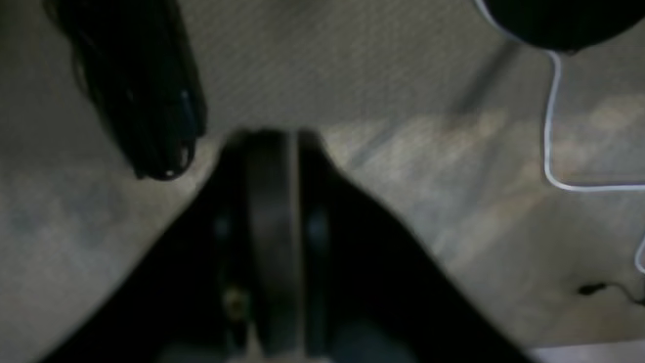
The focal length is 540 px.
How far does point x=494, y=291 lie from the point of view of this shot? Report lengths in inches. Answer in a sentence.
Measured from the camera, point x=494, y=291 is 39 in away.
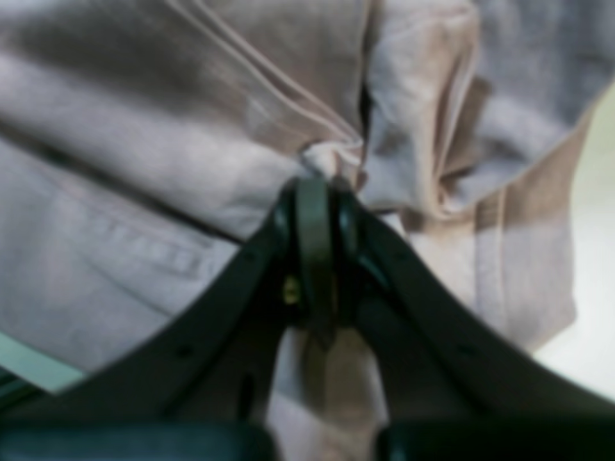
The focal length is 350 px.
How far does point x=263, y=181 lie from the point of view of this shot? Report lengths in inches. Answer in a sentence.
Measured from the camera, point x=263, y=181 is 5 in away.
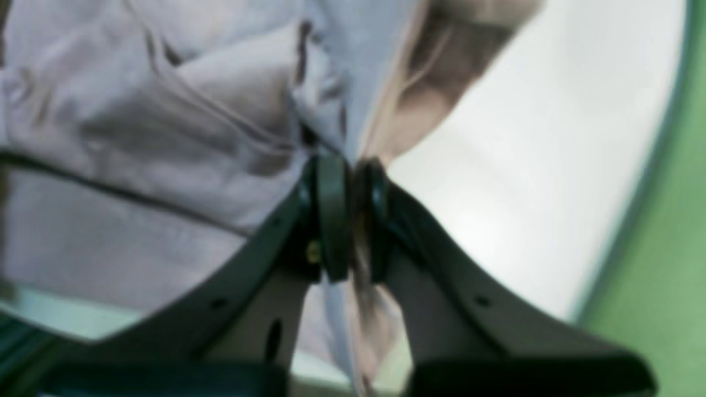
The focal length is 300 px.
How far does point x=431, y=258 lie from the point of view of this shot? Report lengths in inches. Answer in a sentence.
Measured from the camera, point x=431, y=258 is 3 in away.
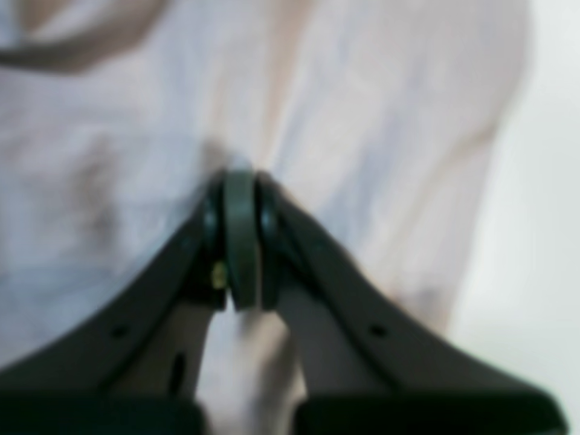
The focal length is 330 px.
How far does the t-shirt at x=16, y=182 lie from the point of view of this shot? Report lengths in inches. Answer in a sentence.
Measured from the camera, the t-shirt at x=16, y=182 is 4 in away.
